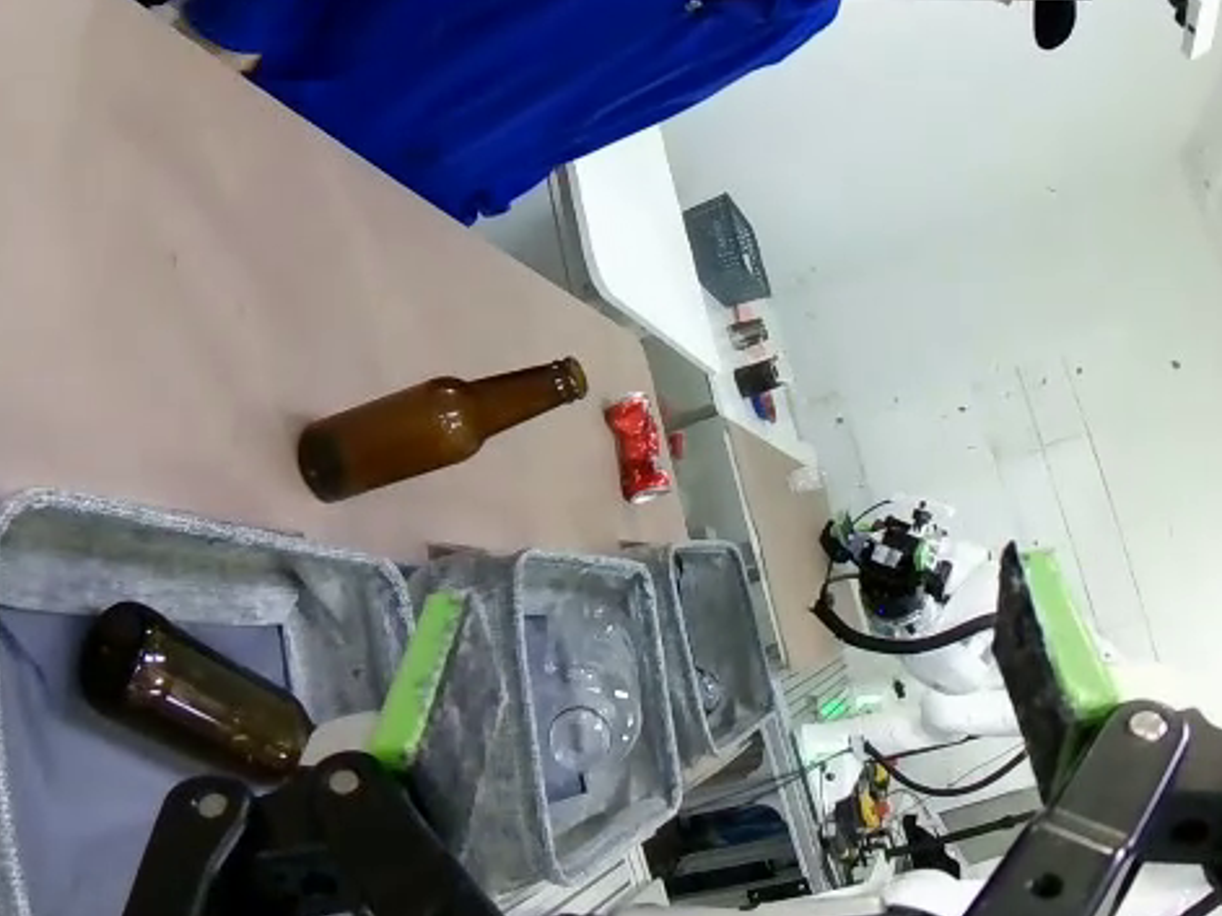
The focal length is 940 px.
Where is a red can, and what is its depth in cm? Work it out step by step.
Pixel: (647, 478)
Opposite edges: (625, 398), (650, 499)
Span in the image = √((650 − 625)² + (499 − 398)²) = 104 px
Actual span ≈ 12.3 cm
Depth = focal length × actual span ÷ span in the image = 940 × 12.3 ÷ 104 = 111.2 cm
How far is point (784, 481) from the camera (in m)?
2.429
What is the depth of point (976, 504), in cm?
351.6
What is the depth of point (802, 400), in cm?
383.1
